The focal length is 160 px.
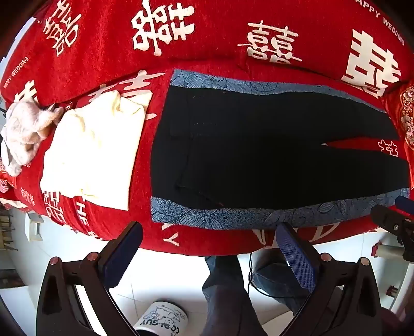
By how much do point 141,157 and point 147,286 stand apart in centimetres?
80.7

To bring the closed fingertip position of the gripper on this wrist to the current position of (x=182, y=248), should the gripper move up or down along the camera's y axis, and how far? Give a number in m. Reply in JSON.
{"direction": "down", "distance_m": 0.123}

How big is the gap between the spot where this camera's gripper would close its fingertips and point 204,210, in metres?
0.135

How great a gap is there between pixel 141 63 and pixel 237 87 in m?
0.312

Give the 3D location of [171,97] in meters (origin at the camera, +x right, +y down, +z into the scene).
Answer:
(-0.085, -0.183, 0.332)

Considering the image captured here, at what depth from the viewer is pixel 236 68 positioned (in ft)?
1.327

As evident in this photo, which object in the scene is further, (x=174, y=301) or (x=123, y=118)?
(x=174, y=301)

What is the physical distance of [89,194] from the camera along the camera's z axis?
0.314 meters

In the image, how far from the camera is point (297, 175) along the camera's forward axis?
0.270 metres

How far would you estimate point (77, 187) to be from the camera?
320 millimetres

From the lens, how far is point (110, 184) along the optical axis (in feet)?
1.024

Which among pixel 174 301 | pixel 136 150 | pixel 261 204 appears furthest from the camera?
pixel 174 301

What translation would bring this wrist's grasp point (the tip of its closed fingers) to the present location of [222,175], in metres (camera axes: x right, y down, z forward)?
(0.025, -0.036, 0.148)

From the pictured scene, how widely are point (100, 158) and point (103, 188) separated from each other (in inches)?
3.04

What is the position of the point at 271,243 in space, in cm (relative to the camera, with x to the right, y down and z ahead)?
(13.6, 14.5, 30.5)

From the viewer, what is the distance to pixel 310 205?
10.07 inches

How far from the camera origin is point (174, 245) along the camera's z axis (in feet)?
1.036

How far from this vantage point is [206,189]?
27.2 centimetres

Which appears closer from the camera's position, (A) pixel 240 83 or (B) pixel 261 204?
(B) pixel 261 204

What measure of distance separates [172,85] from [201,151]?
0.631ft

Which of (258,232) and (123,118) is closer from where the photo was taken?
(258,232)

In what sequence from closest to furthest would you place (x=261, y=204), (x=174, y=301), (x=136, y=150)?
(x=261, y=204) < (x=136, y=150) < (x=174, y=301)

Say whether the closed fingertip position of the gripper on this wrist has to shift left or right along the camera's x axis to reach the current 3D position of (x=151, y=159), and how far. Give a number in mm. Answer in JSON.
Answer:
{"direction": "left", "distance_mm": 109}

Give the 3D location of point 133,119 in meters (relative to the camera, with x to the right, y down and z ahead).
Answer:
(-0.182, -0.137, 0.344)

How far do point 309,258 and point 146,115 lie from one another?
40.5 centimetres

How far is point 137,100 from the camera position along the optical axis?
1.224 ft

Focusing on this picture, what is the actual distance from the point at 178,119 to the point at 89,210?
1.070ft
